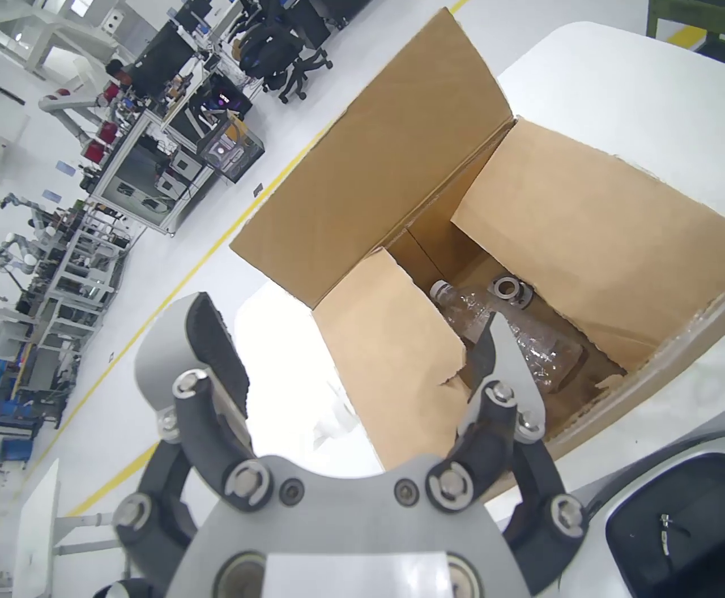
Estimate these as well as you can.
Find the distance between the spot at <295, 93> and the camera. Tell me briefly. Around 2.75 m.
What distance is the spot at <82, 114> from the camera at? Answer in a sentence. The camera is 2.77 m from the spot at <82, 114>.
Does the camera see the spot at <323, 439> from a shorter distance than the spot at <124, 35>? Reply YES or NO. YES
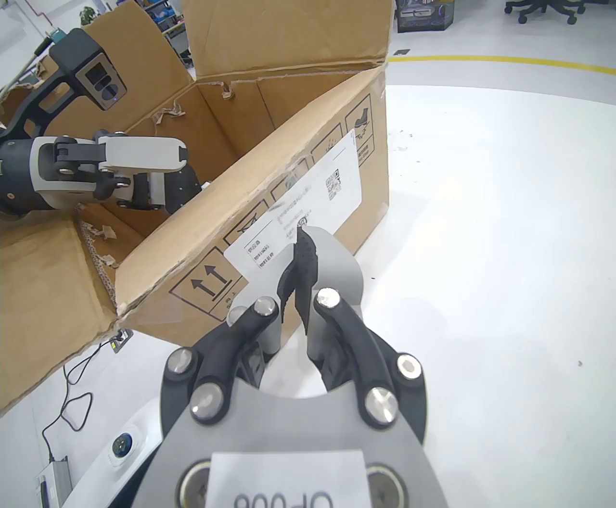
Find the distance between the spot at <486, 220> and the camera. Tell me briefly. Around 0.24 m.
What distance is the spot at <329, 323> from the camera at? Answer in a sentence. The camera is 0.08 m from the spot at <329, 323>.
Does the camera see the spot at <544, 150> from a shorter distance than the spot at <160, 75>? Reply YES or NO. YES
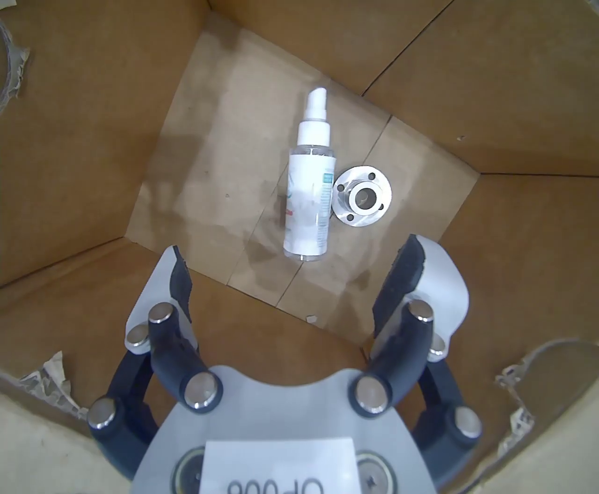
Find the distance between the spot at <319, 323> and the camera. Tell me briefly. Around 0.25 m.
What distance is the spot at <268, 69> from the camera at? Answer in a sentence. The camera is 0.18 m from the spot at <268, 69>.
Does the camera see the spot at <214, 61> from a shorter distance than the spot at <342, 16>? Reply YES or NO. NO
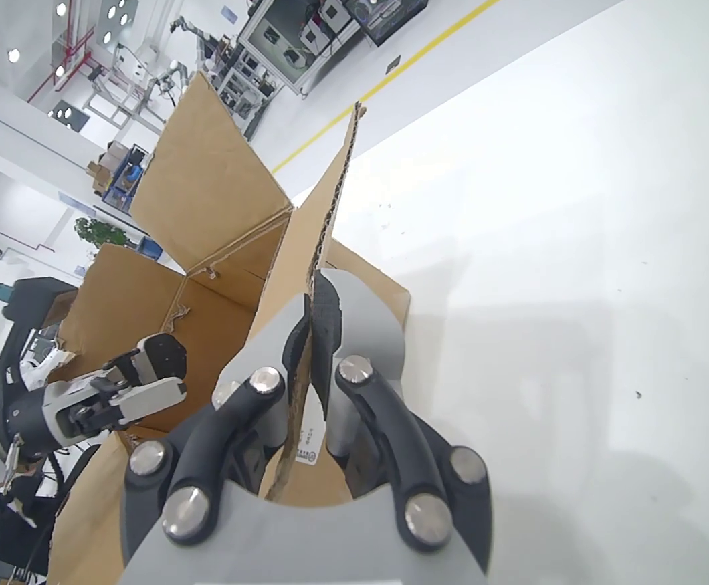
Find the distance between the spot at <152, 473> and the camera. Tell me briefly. Around 0.06 m.
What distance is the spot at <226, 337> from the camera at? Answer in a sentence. The camera is 0.46 m from the spot at <226, 337>.
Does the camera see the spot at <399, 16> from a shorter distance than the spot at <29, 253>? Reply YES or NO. YES
